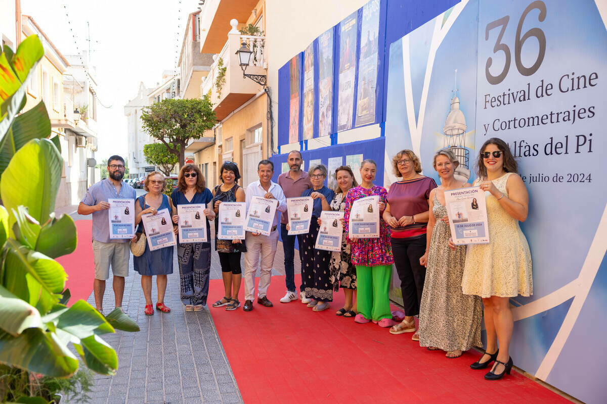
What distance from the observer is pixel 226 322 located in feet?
19.8

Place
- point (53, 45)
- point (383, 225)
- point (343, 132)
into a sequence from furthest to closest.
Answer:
point (53, 45) > point (343, 132) > point (383, 225)

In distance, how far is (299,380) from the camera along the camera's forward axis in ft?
14.0

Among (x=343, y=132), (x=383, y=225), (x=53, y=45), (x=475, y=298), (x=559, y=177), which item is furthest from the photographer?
(x=53, y=45)

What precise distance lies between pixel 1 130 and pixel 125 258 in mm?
4224

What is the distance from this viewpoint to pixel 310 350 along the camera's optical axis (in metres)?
5.03

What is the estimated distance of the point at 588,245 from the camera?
11.9ft

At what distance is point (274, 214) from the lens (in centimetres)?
641

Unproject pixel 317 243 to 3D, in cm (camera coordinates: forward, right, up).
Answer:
(615, 18, -52)

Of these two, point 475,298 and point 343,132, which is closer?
point 475,298

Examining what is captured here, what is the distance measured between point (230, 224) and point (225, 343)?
164 centimetres

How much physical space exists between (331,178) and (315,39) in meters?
3.58

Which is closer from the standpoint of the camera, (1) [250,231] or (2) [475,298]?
(2) [475,298]

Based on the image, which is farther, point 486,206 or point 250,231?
point 250,231

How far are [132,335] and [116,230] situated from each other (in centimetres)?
124

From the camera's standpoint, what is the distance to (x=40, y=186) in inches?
79.4

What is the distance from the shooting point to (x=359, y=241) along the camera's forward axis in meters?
5.81

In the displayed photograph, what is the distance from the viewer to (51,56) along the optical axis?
26328mm

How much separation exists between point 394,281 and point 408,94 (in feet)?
8.41

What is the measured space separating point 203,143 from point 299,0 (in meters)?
22.5

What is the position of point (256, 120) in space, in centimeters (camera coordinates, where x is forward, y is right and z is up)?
(1659, -159, 276)

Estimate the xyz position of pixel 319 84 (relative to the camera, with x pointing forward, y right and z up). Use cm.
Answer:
(1084, 37, 261)

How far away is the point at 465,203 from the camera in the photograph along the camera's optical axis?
4.23 m
